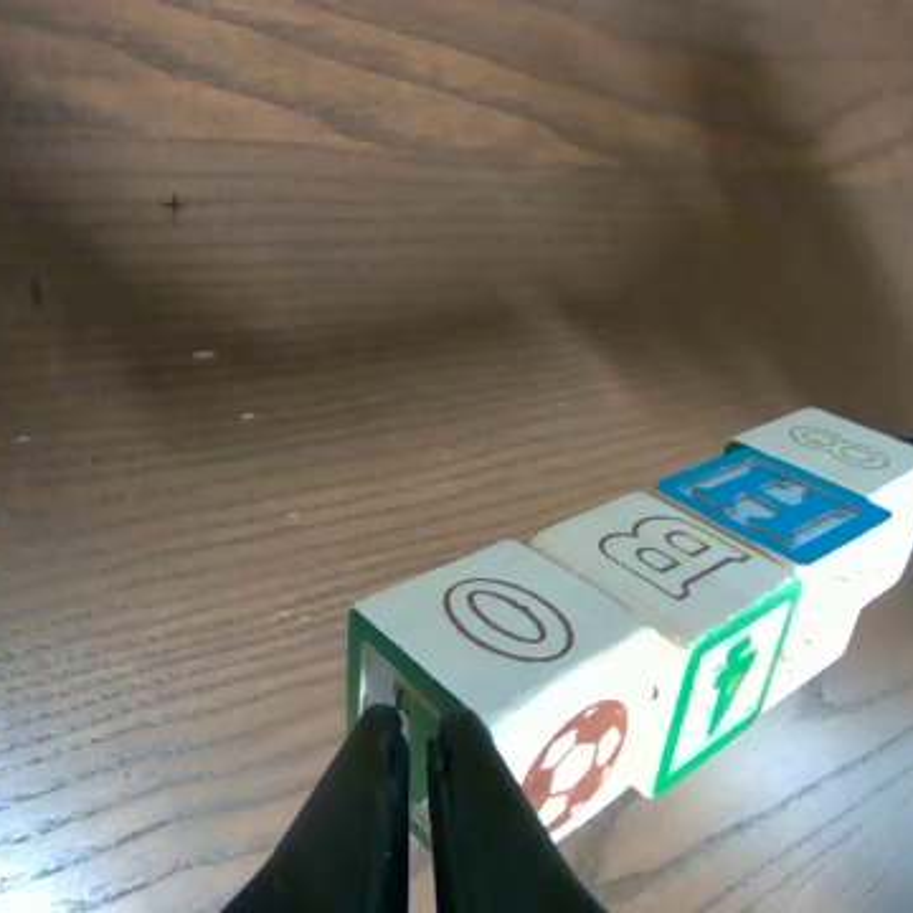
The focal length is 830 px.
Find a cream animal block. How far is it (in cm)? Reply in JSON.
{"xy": [498, 637], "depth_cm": 10.1}
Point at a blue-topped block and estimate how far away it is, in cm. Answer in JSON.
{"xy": [784, 508], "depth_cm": 13.6}
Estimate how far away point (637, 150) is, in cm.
29.2
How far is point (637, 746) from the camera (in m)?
0.11
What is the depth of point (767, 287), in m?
0.33
